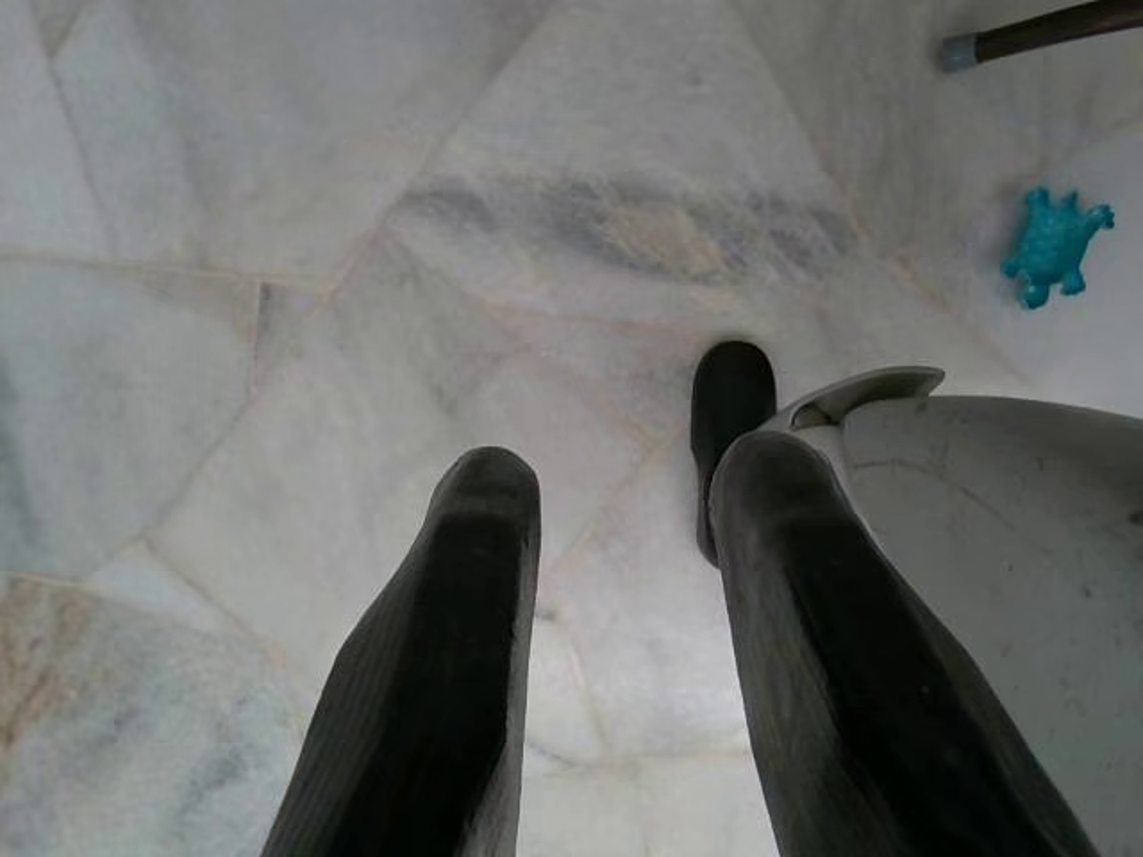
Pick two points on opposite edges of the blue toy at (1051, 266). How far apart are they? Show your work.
Actual span ≈ 9.7 cm
Opposite edges: (1038, 306), (1076, 193)
Span in pixels = √((1076 − 1038)² + (306 − 193)²) = 119 px
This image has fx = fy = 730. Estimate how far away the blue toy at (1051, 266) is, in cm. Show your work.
Depth = focal length × actual span / span in pixels = 730 × 9.7 / 119 = 59.5 cm
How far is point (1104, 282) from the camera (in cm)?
60.0
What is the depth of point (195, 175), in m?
0.65
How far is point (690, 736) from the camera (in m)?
0.66
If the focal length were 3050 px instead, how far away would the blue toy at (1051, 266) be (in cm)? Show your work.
Depth = focal length × actual span / span in pixels = 3050 × 9.7 / 119 = 248.6 cm
